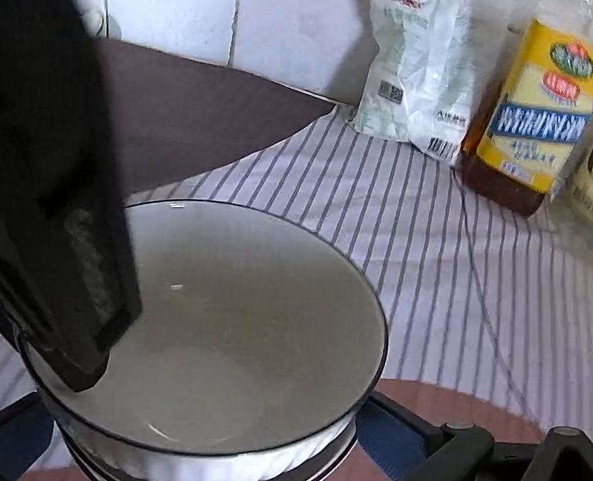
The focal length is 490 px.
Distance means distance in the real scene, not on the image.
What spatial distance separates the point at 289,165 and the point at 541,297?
0.707 ft

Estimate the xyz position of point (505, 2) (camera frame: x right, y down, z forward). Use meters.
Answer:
(0.179, -0.195, 0.343)

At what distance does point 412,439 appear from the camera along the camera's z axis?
0.325 feet

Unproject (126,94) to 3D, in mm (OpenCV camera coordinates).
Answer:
(-144, -131, 397)

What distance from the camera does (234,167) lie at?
1.159 feet

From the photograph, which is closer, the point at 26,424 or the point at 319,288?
the point at 26,424

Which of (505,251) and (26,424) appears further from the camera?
(505,251)

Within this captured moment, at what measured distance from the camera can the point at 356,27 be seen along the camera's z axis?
0.407 meters

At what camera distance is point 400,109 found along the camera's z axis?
385 mm

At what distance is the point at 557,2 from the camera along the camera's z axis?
11.86 inches

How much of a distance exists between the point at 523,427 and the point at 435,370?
0.069 m

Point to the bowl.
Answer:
(231, 319)

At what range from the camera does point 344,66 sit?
43.5 centimetres

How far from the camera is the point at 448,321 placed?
0.981 feet

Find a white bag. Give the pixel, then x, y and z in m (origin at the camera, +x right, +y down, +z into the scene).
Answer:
(416, 61), at (0.101, -0.144, 0.371)

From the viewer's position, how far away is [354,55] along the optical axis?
42.6 cm

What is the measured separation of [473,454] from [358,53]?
0.402 meters

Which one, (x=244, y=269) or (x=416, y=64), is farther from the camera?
(x=416, y=64)

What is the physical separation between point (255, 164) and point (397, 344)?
0.168 m
